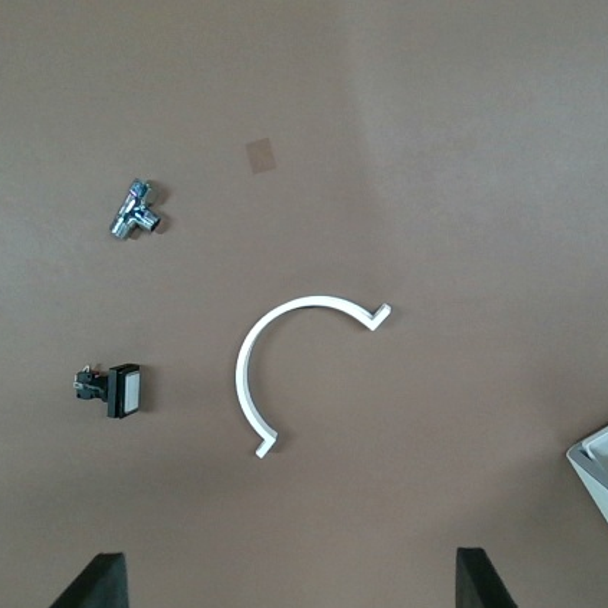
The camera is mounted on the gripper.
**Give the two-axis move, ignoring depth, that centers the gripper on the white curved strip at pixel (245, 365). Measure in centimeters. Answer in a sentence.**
Before approaching the white curved strip at pixel (245, 365), the arm must first move 7.4 centimeters to the left and 1.3 centimeters up.

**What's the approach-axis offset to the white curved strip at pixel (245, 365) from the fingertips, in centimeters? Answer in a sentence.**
Ignoring sideways offset, the white curved strip at pixel (245, 365) is ahead of the fingertips along the tool axis by 39.4 centimeters.

